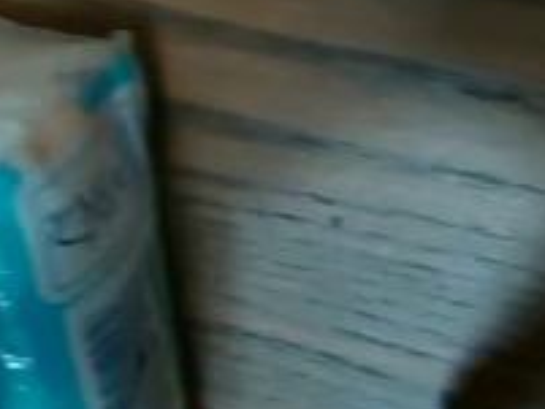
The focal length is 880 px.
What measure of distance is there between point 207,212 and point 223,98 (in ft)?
0.047

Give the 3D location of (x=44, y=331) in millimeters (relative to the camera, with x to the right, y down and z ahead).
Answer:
(-20, 11, 77)

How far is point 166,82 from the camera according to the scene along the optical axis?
84 millimetres

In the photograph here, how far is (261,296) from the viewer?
9.7 cm

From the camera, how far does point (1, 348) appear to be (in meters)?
0.076

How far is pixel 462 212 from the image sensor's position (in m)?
0.082

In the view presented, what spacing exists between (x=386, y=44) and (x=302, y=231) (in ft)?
0.076

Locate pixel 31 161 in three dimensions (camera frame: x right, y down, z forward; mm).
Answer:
(-19, -3, 69)

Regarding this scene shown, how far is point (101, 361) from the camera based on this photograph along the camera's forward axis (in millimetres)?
83

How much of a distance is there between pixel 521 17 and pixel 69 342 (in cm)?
4.7

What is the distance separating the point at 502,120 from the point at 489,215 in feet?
0.033

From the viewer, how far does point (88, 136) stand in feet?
0.243

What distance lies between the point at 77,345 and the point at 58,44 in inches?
1.09

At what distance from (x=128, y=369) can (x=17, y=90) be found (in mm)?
31

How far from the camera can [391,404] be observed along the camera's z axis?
0.331 feet

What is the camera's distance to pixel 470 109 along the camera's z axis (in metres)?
0.076

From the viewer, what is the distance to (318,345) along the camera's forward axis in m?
0.099

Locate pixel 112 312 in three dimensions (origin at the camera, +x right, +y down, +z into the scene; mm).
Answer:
(-15, 10, 83)
